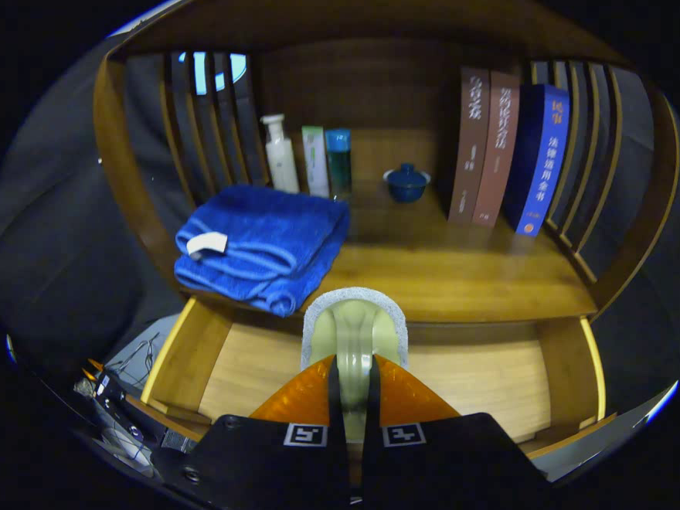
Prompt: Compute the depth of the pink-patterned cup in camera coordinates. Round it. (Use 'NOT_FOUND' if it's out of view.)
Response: NOT_FOUND

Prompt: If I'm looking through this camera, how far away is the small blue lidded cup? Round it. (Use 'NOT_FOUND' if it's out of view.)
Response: 36 centimeters.

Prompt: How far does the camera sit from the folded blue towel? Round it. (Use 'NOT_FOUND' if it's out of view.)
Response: 24 centimeters.

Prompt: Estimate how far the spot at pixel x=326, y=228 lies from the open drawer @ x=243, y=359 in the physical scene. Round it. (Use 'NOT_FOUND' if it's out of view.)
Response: 24 centimeters.

